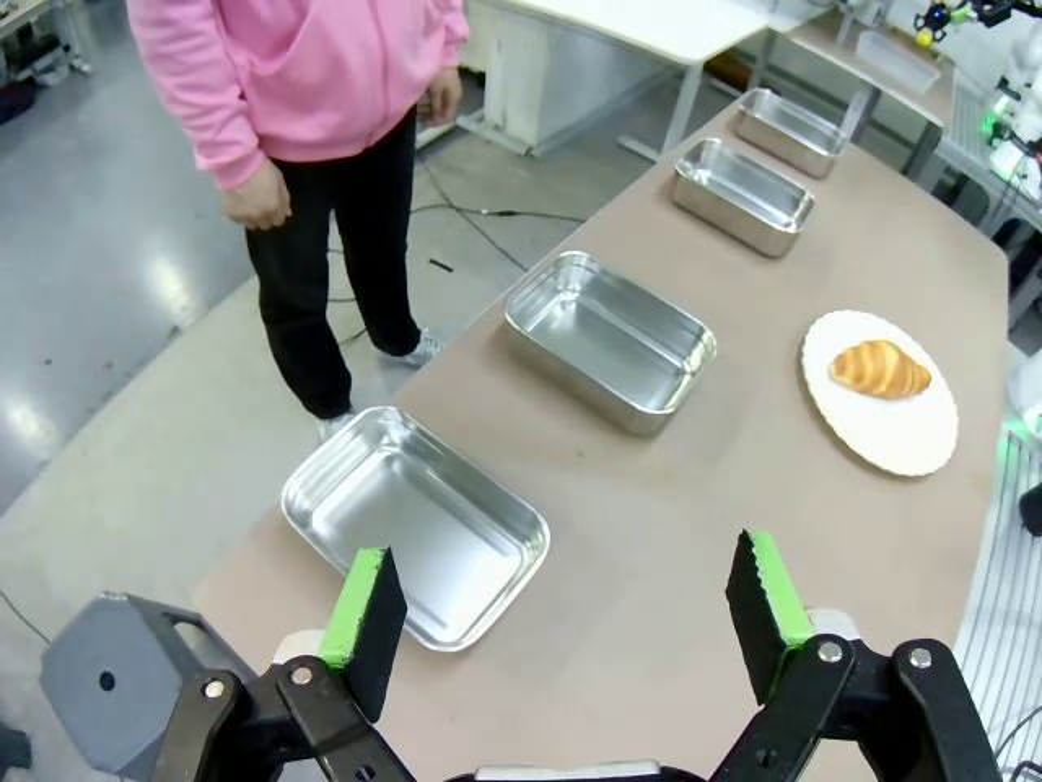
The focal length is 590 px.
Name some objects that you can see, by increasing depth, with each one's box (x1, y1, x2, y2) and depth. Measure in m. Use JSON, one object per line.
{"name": "white desk", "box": [195, 148, 1006, 780], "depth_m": 0.435}
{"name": "silver metal tray", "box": [282, 407, 550, 652], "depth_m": 0.466}
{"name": "white plate", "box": [801, 311, 959, 476], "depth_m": 0.560}
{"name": "croissant", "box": [830, 340, 931, 399], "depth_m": 0.566}
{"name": "silver metal tray", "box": [506, 253, 716, 435], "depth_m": 0.590}
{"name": "silver metal tray", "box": [674, 138, 814, 257], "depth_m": 0.755}
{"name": "silver metal tray", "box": [736, 88, 847, 178], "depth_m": 0.877}
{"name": "clear plastic container", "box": [856, 31, 941, 94], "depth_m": 1.327}
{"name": "white desk", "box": [751, 11, 956, 178], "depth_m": 1.355}

